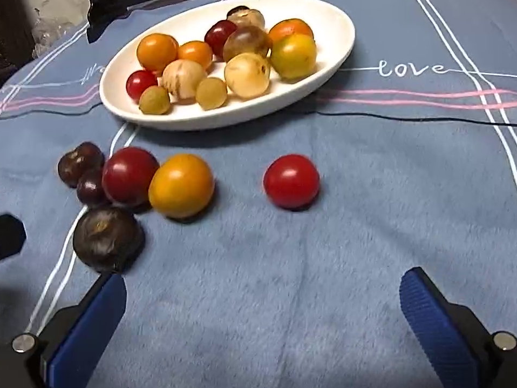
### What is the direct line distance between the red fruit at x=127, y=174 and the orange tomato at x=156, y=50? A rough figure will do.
14 cm

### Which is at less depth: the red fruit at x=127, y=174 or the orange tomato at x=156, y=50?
The red fruit

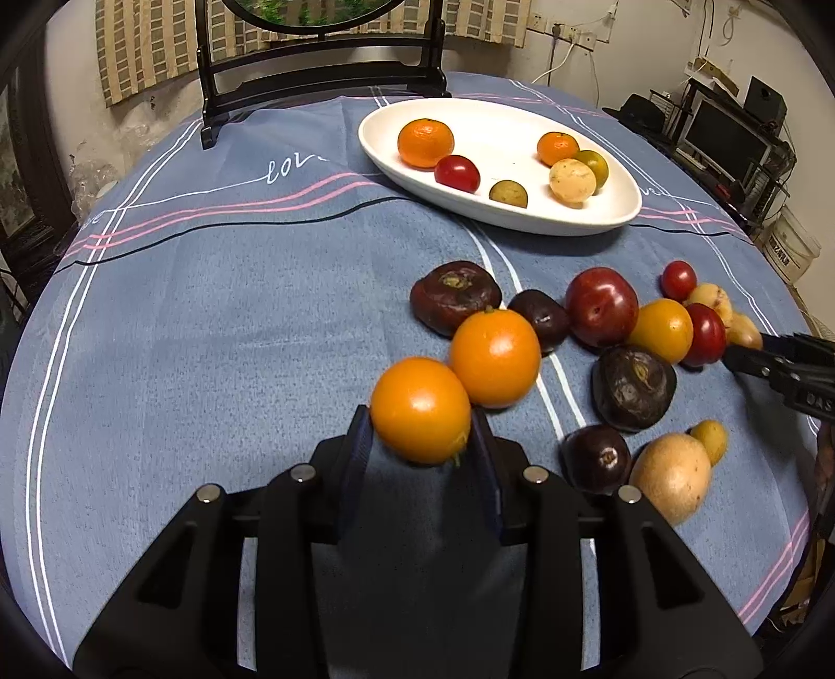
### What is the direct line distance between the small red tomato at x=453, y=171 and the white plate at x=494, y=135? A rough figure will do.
16 cm

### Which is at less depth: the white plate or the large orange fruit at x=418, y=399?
The large orange fruit

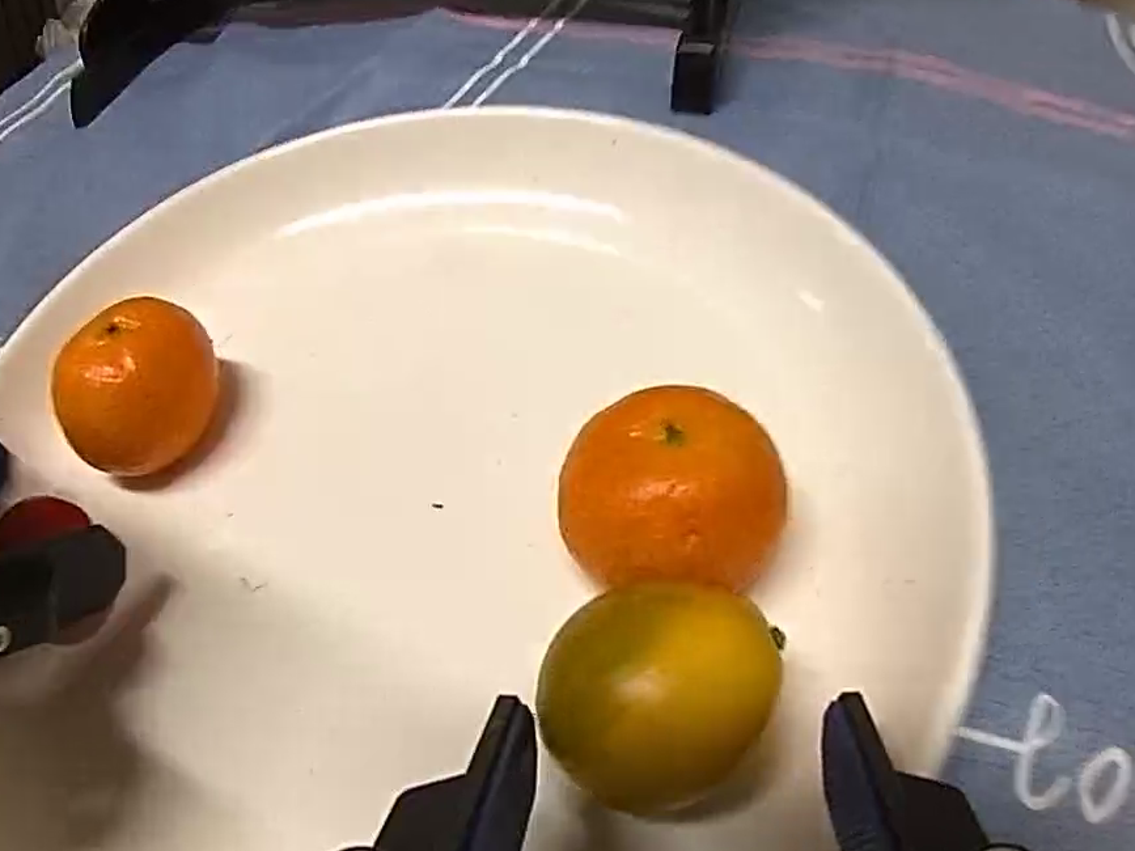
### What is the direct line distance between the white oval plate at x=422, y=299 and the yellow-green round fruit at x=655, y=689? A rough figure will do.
14 cm

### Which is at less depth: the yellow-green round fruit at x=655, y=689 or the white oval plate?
The yellow-green round fruit

